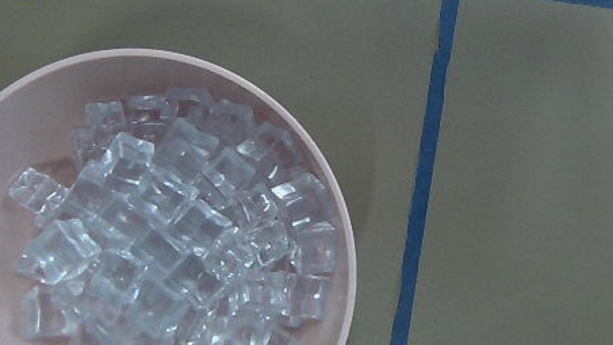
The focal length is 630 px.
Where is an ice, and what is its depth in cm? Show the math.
Pixel: (61, 252)
Opposite edges: (39, 234), (73, 275)
Size in pixels = sqrt((73 - 39)**2 + (275 - 234)**2) = 53 px
Real size ~ 2.6 cm
Distance from the camera = focal length * real size / size in pixels = 630 * 2.6 / 53 = 30.9 cm
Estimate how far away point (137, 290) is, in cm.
32.4
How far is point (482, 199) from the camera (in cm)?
37.5
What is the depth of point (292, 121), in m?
0.285
